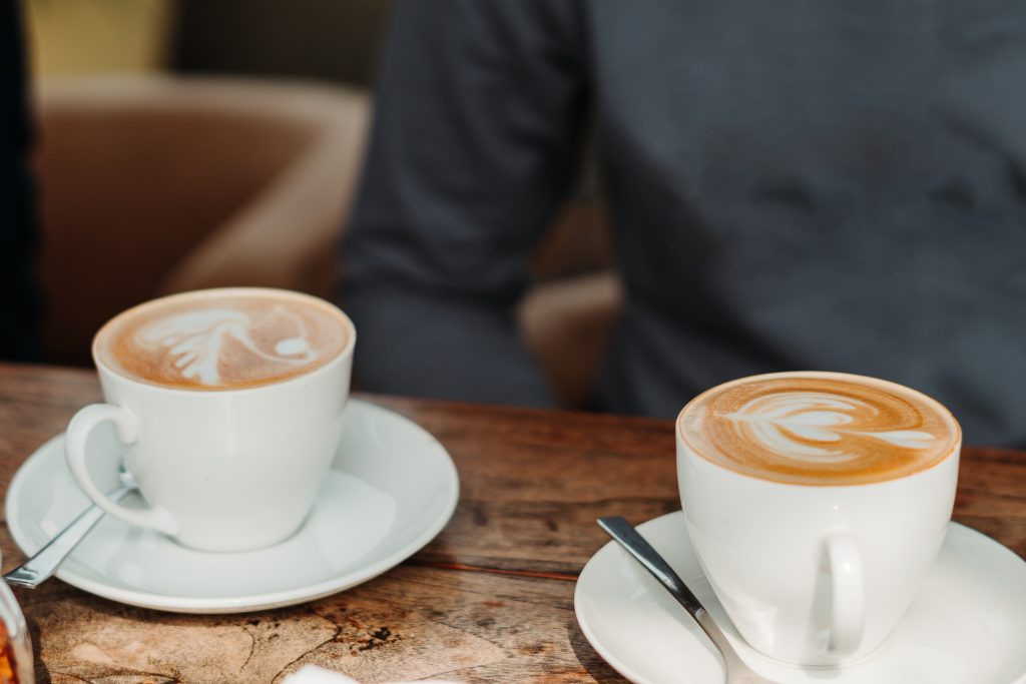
Prompt: Find the distance between the white ceramic coffee cup at x=816, y=549 and the cup rim at x=837, y=377. Report lengths in centimeters. A rough figure will do.
Response: 9

Prompt: Can you estimate how far the surface at x=996, y=161 is from the cup handle at x=82, y=471 (centimeters)? A rough figure will do.
Response: 51

Prompt: Depth of the white ceramic coffee cup at x=816, y=549 from the viewer (centimeters)? A rough figure will do.
Response: 52

Prompt: Where along the depth axis is the cup rim at x=837, y=377, counting from the camera (centimeters)? A rough figure will do.
Response: 59

Prompt: Is the distance from the camera to the surface at x=1007, y=142 smaller than the distance from the camera to the cup handle at x=82, y=471? Return a boolean.
Response: false

